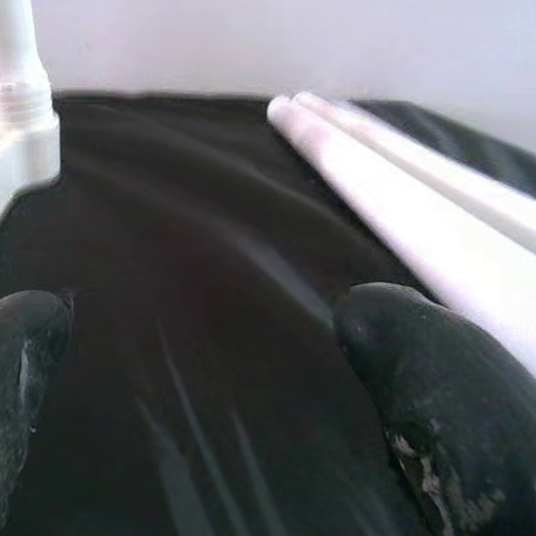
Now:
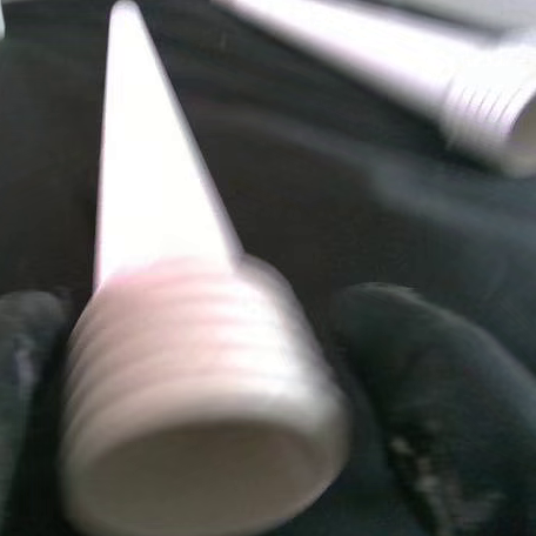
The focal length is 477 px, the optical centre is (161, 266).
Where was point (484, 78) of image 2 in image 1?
out of view
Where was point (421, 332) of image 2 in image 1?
on the gripper
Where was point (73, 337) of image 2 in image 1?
on the gripper
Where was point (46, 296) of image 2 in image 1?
on the gripper
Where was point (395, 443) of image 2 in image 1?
on the gripper
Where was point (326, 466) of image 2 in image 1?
moved
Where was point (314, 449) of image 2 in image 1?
moved
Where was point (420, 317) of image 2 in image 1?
on the gripper
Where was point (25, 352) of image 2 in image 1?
on the gripper
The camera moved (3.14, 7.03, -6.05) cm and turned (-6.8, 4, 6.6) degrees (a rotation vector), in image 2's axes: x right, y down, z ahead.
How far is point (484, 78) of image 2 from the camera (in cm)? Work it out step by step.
Match in image 1: out of view, so can't triangulate
Estimated depth ~ 20.3 cm
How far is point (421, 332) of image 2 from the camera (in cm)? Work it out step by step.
Match in image 1: it moves with the camera, so can't triangulate
Estimated depth ~ 7.1 cm
